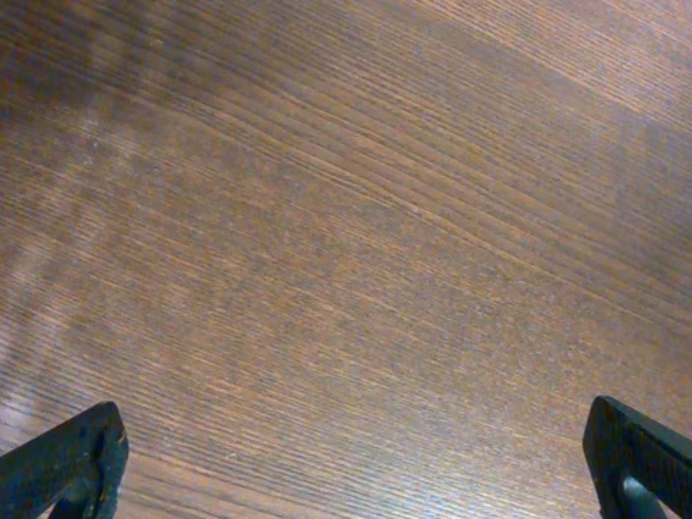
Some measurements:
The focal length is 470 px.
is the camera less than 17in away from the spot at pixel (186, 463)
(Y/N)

Y

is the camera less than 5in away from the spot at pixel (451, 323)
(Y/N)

N

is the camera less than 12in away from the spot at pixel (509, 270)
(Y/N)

Y

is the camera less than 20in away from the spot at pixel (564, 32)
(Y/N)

Y

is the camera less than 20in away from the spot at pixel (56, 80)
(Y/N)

Y

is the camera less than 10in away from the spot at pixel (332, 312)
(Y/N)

Y

